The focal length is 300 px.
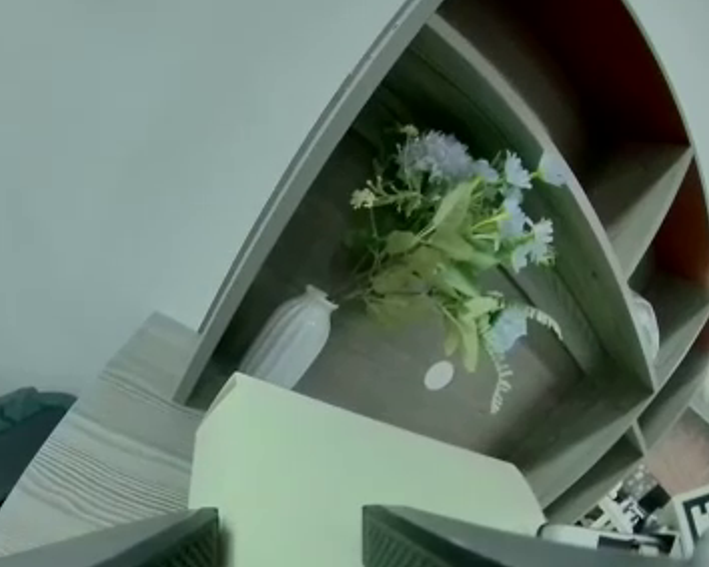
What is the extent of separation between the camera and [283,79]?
0.940ft

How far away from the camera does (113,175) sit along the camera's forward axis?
10.27 inches

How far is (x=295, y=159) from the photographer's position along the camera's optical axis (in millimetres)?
299

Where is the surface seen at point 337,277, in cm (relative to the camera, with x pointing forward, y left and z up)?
(34.1, 1.8, 0.7)

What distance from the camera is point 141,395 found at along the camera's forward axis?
182mm

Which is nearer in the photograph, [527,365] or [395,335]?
[395,335]

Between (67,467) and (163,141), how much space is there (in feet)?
1.005

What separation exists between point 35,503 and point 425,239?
30.6 centimetres

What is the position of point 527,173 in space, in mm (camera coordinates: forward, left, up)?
(235, -137, 90)

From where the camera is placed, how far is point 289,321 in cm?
27.6

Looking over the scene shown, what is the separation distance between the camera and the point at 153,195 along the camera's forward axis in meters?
0.279

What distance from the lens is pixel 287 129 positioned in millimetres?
301

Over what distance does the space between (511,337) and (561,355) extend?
326 millimetres

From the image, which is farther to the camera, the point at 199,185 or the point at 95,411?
the point at 199,185

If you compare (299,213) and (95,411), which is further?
(299,213)

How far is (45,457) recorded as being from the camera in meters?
0.091

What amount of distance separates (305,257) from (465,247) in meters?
0.162

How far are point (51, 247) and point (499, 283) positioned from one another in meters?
0.568

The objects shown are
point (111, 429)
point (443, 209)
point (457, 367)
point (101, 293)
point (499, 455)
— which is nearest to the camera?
point (111, 429)

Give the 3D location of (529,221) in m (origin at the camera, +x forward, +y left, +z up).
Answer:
(0.232, -0.135, 0.051)

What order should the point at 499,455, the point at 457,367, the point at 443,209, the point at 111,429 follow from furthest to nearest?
1. the point at 499,455
2. the point at 457,367
3. the point at 443,209
4. the point at 111,429

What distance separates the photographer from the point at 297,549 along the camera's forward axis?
7.3 cm

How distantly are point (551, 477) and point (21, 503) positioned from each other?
0.703 meters
